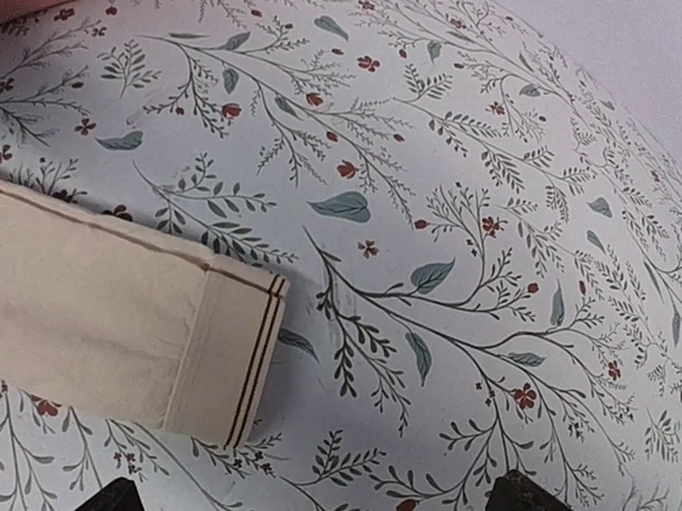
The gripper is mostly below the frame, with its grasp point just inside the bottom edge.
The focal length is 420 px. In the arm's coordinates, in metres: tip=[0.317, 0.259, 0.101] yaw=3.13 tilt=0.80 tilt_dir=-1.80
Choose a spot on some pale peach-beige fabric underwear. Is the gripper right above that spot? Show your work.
Pale peach-beige fabric underwear: pixel (115, 318)
Going straight down, the gripper lands at: (275, 470)
Error right in the picture ≈ -0.073 m
Error up in the picture ≈ 0.064 m
Picture right, in the arm's axes = (cos(yaw), sin(yaw)) = (cos(3.13), sin(3.13)) = (-1.000, 0.012)
Picture up, in the arm's axes = (-sin(yaw), cos(yaw)) = (-0.012, -1.000)
Move = error right * picture right + error up * picture up = -0.073 * (-1.000, 0.012) + 0.064 * (-0.012, -1.000) = (0.072, -0.065) m
New position = tip + move = (0.317, 0.259) + (0.072, -0.065) = (0.389, 0.194) m
Distance to move = sqrt(0.072^2 + (-0.065)^2) = 0.097 m
Lined up (within 0.02 m)? 0.097 >= 0.02, so no
